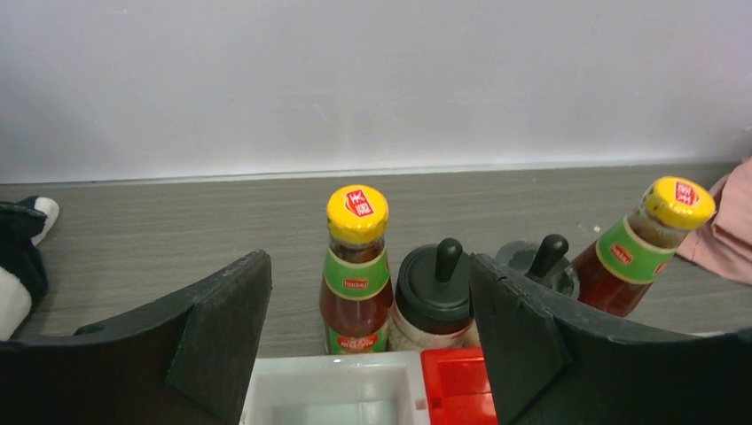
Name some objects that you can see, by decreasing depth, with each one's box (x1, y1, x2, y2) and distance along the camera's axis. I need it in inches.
- pink cloth: [678, 158, 752, 284]; 16.0 in
- black and white plush toy: [0, 197, 59, 341]; 14.4 in
- red plastic tray: [421, 348, 498, 425]; 11.4 in
- white plastic tray: [240, 352, 429, 425]; 11.0 in
- sauce bottle with yellow cap: [572, 176, 716, 317]; 9.9 in
- jar with black lid: [388, 238, 472, 351]; 9.9 in
- sauce bottle with yellow cap: [319, 185, 394, 355]; 8.9 in

